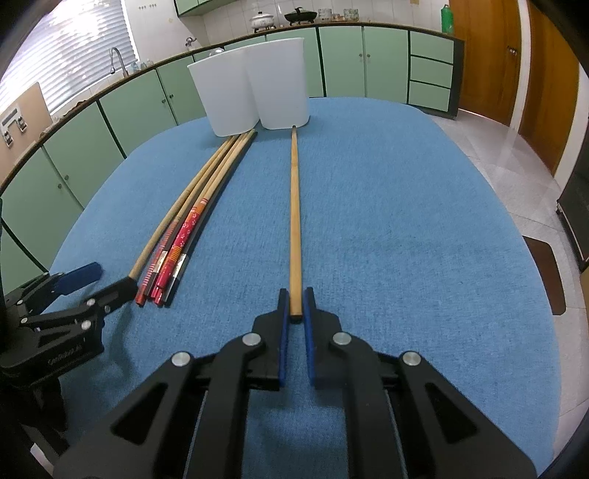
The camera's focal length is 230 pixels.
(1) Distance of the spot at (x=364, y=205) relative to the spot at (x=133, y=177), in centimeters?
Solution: 33.5 cm
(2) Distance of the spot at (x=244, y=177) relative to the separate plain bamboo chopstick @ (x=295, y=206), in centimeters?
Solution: 7.5 cm
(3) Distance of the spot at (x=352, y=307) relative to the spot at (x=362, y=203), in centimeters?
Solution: 8.3 cm
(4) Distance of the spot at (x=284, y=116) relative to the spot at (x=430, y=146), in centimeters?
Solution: 18.6 cm
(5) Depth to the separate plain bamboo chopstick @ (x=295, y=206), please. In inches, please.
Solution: 6.6 in
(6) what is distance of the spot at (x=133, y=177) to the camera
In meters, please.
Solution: 0.277 m
